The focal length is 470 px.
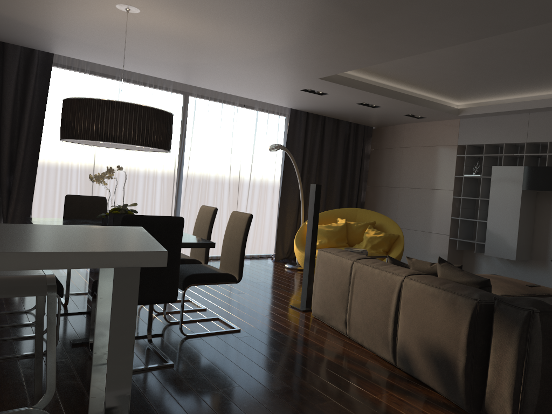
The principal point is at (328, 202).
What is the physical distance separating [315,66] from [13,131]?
3.57m

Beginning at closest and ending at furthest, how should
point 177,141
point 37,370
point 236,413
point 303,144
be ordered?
point 37,370
point 236,413
point 177,141
point 303,144

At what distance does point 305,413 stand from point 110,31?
375 centimetres

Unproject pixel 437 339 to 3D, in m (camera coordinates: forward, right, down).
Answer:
(2.89, 0.67, 0.84)

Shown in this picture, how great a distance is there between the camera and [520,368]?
8.02ft

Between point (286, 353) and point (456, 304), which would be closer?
point (456, 304)

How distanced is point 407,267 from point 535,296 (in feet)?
5.12

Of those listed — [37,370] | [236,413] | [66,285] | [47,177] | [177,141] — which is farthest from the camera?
[177,141]

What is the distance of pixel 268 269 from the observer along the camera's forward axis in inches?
275

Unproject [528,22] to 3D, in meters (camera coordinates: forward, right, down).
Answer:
(3.32, 1.40, -1.26)

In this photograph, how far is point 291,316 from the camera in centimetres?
447

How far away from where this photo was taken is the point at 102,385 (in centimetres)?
175

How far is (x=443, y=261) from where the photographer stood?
339 cm

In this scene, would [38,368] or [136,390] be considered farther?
[136,390]

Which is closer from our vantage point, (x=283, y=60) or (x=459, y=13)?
(x=459, y=13)

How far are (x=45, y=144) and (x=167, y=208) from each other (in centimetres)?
176

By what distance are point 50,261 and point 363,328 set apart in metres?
2.84

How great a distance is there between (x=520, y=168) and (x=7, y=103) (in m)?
6.33

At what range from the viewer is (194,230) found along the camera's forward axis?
15.3 ft

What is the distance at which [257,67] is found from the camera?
519cm

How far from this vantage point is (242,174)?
766 cm

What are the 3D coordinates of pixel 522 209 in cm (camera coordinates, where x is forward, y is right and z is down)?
(645, 264, 10)

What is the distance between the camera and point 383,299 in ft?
11.3
